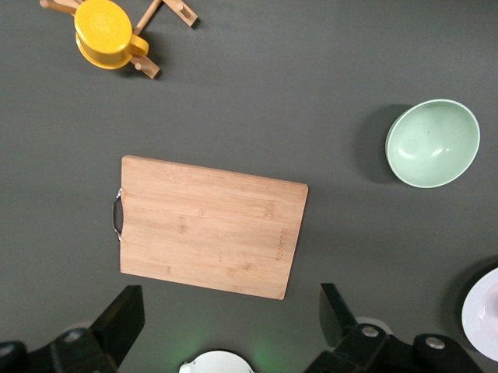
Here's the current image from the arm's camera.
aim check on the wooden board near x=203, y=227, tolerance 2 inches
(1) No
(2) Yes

(1)

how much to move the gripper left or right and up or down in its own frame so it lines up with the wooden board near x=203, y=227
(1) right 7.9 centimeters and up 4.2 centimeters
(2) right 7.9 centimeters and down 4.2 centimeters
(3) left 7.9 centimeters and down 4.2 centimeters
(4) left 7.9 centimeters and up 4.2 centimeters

(3)

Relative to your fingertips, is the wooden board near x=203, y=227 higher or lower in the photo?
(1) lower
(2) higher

(2)

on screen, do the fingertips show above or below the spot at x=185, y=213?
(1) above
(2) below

(2)

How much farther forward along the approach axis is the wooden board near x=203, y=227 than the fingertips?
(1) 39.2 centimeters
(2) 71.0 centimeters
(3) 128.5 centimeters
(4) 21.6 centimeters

(1)

